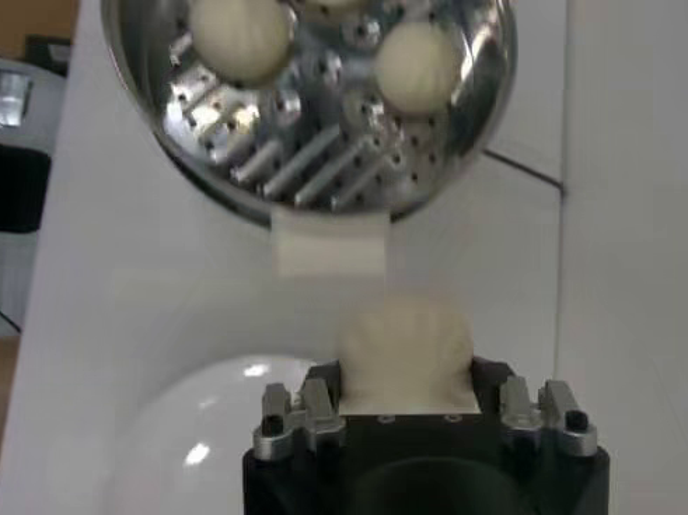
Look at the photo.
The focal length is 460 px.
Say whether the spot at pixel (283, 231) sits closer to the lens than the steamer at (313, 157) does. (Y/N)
Y.
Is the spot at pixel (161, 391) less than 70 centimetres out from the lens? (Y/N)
Y.
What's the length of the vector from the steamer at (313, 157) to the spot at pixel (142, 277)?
About 246 millimetres apart.
